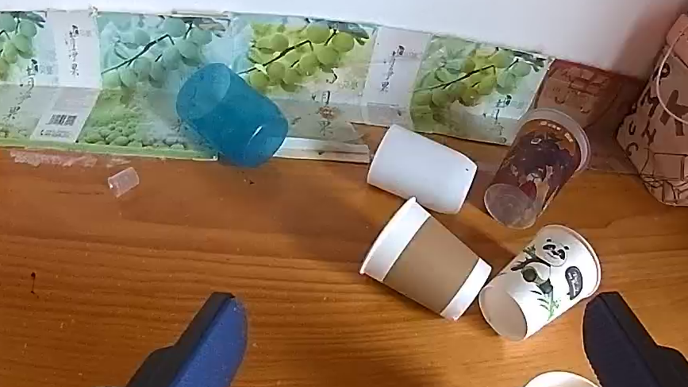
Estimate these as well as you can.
For the blue plastic cup near 217,104, the width is 6.5 centimeters.
In this image, the depth of the white cup near 410,164 is roughly 42.9 centimeters.
